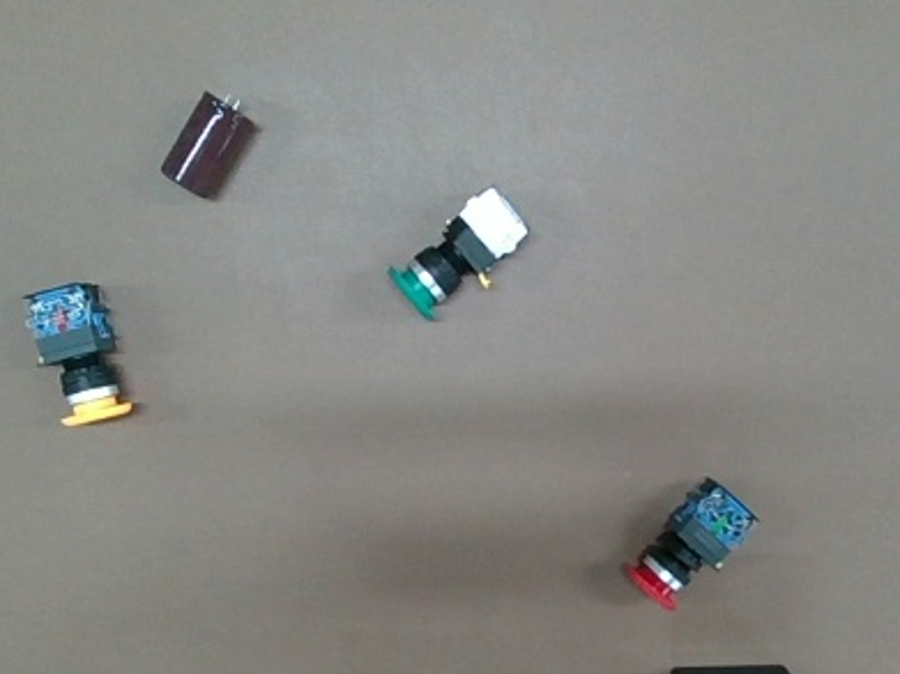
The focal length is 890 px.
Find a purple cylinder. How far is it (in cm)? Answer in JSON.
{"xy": [201, 159], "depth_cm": 48.7}
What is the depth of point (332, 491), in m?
0.547
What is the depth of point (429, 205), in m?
0.517
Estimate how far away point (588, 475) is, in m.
0.548
